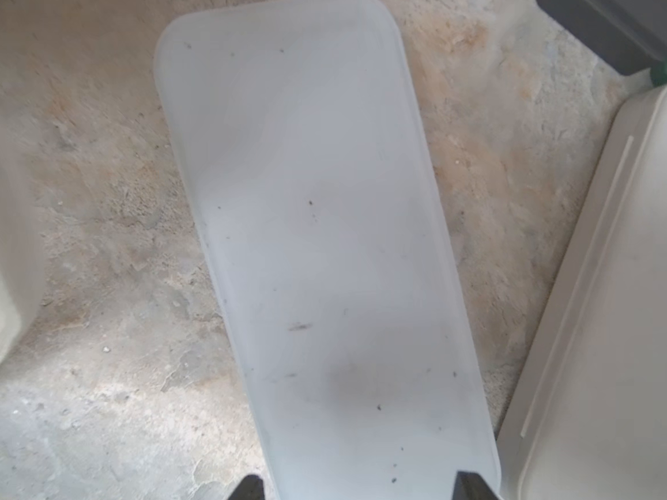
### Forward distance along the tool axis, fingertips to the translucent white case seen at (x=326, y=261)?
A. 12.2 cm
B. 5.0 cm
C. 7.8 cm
C

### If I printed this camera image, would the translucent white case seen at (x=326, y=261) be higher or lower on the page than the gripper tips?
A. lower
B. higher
B

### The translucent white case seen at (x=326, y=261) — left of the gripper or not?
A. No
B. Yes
B

